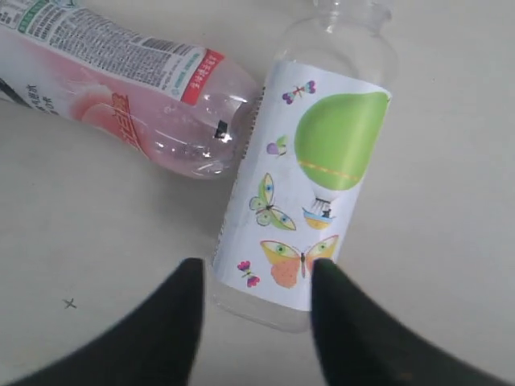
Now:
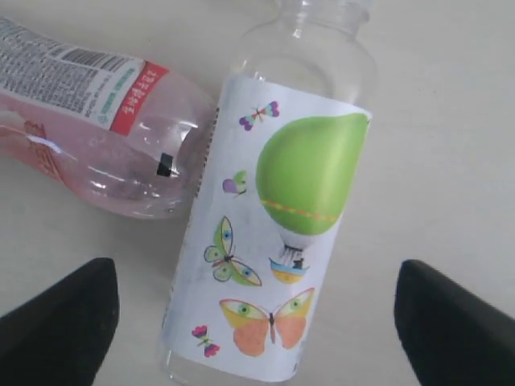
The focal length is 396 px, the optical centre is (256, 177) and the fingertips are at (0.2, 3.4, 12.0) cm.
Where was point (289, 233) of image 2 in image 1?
[320, 188]
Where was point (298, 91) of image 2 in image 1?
[332, 73]
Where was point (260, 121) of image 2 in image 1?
[299, 97]
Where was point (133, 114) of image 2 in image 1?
[198, 89]
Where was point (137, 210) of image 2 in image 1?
[194, 169]
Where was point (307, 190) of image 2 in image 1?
[337, 152]
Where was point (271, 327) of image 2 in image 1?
[302, 264]
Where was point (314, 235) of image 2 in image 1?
[340, 190]
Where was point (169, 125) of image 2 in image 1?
[225, 99]
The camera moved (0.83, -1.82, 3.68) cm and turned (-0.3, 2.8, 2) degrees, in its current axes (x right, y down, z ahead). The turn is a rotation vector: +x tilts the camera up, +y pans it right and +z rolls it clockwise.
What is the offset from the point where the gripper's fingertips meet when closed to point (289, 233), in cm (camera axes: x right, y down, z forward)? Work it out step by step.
In image 1: (320, 188)
Lens distortion: small
Without the rotation = (320, 188) rotated by (0.3, -2.8, -2) degrees = (301, 184)
Parallax in y = 184 − 233 = -49 px
Pixels from centre = 184 − 177 = 7 px
Depth = (focal length × move down − pixels from centre × move ahead) / parallax = (396 × (-1.82) − 7 × 3.68) / (-49) = (-720.72 − 25.76) / (-49) = -746.48 / (-49) = 15.2 cm
Right of the camera = (x − centre x) × depth / focal length = (289 − 256) × 15.2 / 396 = 1.3 cm
Down from the camera = (y − centre y) × depth / focal length = (233 − 177) × 15.2 / 396 = 2.1 cm
Offset = (right, down, depth) − fingertips = (1.3, 2.1, 15.2) − (0.2, 3.4, 12.0) = (1.1, -1.3, 3.2) cm
Between the fingers? no
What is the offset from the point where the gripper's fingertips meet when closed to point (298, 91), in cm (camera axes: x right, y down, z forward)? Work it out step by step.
In image 1: (332, 73)
Lens distortion: small
Without the rotation = (332, 73) rotated by (0.3, -2.8, -2) degrees = (309, 69)
Parallax in y = 69 − 91 = -22 px
Pixels from centre = 69 − 177 = -108 px
Depth = (focal length × move down − pixels from centre × move ahead) / parallax = (396 × (-1.82) − (-108) × 3.68) / (-22) = (-720.72 − (-397.44)) / (-22) = -323.28 / (-22) = 14.7 cm
Right of the camera = (x − centre x) × depth / focal length = (298 − 256) × 14.7 / 396 = 1.6 cm
Down from the camera = (y − centre y) × depth / focal length = (91 − 177) × 14.7 / 396 = -3.2 cm
Offset = (right, down, depth) − fingertips = (1.6, -3.2, 14.7) − (0.2, 3.4, 12.0) = (1.4, -6.6, 2.7) cm
Between the fingers? no
